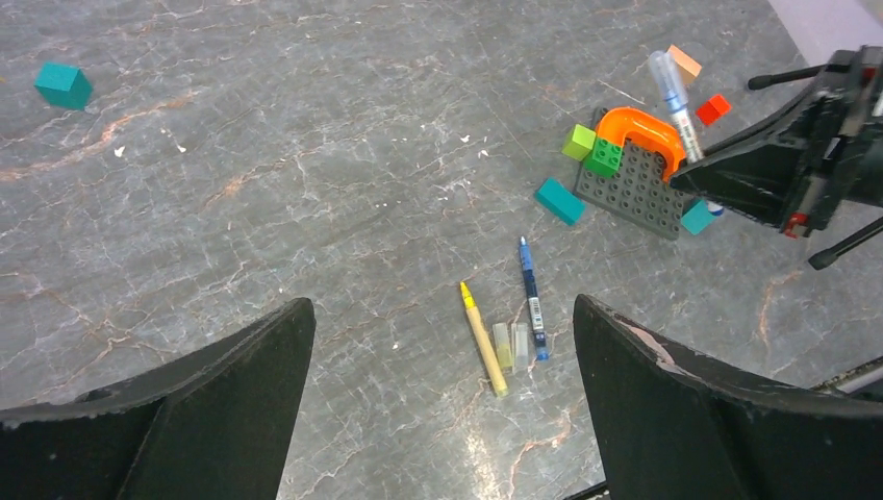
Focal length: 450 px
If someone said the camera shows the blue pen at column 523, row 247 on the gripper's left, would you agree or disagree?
disagree
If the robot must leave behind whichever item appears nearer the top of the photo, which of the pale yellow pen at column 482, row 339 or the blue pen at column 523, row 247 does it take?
the pale yellow pen
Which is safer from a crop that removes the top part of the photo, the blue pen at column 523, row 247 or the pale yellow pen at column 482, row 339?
the pale yellow pen
